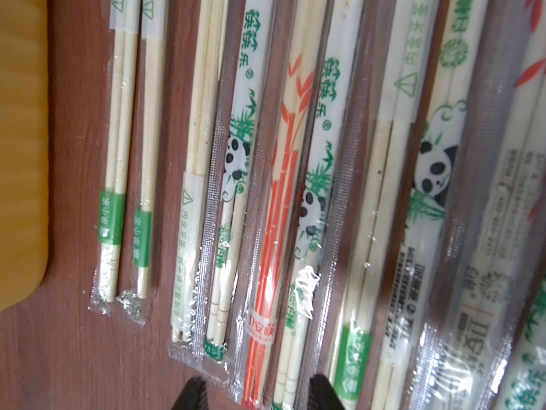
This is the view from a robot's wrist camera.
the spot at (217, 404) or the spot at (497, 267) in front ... spot at (497, 267)
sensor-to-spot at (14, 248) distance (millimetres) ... 176
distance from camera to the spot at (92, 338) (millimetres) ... 200
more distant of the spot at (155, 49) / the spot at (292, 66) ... spot at (155, 49)
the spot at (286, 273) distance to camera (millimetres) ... 138
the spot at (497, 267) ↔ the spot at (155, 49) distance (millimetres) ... 151
